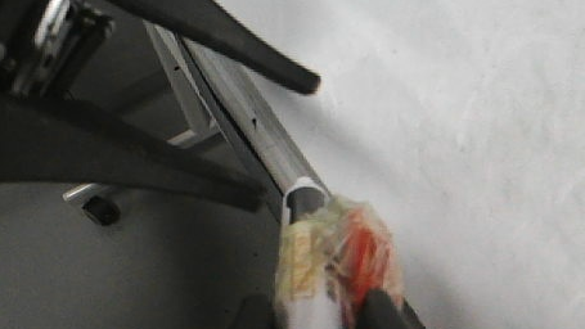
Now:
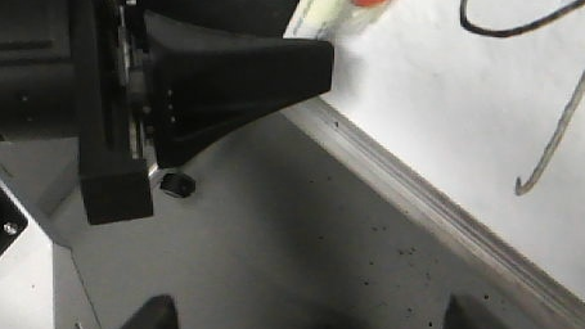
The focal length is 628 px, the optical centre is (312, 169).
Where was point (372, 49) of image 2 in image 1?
[390, 149]
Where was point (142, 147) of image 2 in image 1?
moved
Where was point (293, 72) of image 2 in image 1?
moved
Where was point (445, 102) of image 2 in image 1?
[447, 223]
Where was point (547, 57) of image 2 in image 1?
[563, 215]
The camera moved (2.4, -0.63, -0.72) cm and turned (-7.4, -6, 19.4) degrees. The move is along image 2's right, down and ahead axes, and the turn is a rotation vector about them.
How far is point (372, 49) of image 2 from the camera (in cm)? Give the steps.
In image 1: (390, 149)
Lens distortion: small
Without the rotation = (390, 149) rotated by (7.4, 6, -19.4) degrees = (433, 30)
Disparity in x = 433 − 372 = 61 px
Pixels from centre = 433 − 312 = 121 px
Depth = (focal length × move right − pixels from centre × move ahead) / disparity = (628 × 2.4 − 121 × (-0.72)) / 61 = (1507.2 − (-87.12)) / 61 = 1594.32 / 61 = 26.1 cm
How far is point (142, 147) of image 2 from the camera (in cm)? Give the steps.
In image 1: it moved, so can't triangulate
Depth by eye ≈ 21.3 cm
